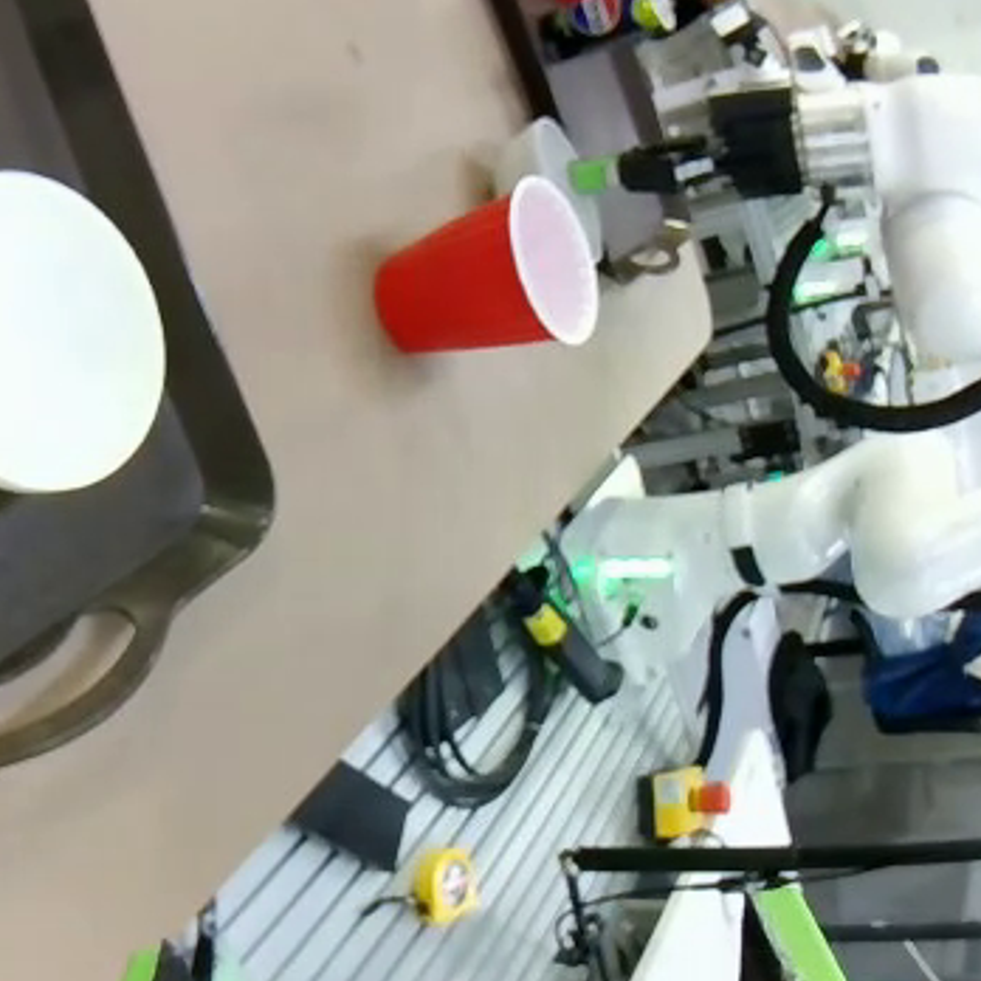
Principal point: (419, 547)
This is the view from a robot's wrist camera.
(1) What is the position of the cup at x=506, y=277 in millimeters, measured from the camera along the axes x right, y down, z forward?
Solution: (46, -145, 535)
